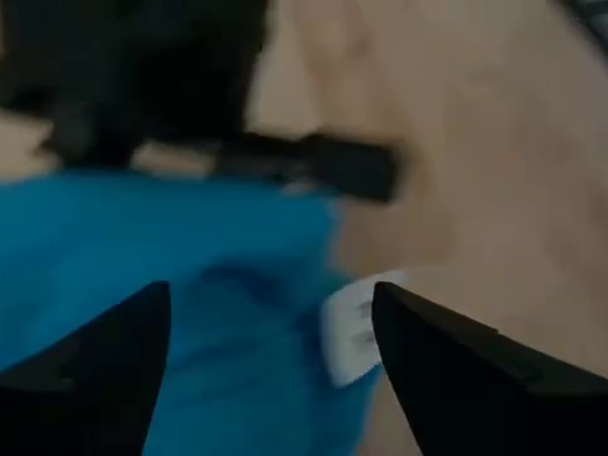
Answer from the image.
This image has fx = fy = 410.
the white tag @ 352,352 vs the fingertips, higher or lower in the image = lower
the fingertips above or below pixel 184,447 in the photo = above
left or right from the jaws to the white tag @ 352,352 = right
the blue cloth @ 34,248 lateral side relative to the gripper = left
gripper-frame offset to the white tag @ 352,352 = 3.8 centimeters right, 5.9 centimeters down, 6.0 centimeters forward
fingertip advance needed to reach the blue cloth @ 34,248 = 2.6 centimeters
